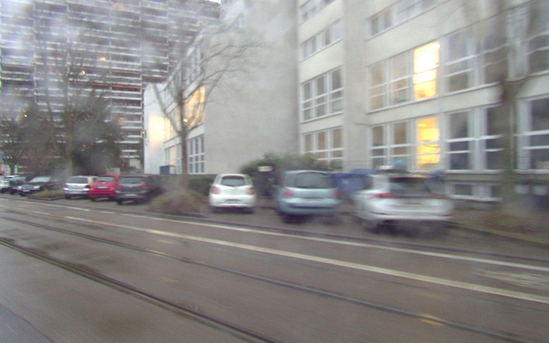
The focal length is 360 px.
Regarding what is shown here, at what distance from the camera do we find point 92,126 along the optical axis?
31509mm

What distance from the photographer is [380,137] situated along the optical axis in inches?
934

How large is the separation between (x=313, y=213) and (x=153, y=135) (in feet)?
117

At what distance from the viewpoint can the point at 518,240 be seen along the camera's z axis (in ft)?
25.9

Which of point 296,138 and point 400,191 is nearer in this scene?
point 400,191

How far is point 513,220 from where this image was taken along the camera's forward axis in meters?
8.99

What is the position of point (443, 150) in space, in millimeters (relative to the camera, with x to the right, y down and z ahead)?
(8324, -1040, 18415)

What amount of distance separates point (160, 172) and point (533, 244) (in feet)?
103

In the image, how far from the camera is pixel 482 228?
908 cm

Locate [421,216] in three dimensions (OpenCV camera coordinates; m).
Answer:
(3.24, 0.97, 8.27)

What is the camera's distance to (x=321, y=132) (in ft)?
82.9

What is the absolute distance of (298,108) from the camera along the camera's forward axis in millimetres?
27613

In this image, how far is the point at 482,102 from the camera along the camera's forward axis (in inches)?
652

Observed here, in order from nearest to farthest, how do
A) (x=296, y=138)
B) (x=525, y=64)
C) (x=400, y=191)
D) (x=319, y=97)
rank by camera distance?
(x=400, y=191), (x=525, y=64), (x=319, y=97), (x=296, y=138)

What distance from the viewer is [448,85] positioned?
18.4 m

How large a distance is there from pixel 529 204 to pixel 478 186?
340 inches

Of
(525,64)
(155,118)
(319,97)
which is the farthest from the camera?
(155,118)

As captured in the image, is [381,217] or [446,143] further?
[446,143]

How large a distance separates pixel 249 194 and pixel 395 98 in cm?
1485

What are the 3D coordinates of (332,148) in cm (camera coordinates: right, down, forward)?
(377, -150, 2413)

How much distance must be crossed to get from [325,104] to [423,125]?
21.5 ft

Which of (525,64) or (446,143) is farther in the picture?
(446,143)

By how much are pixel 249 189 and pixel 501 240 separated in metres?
8.18
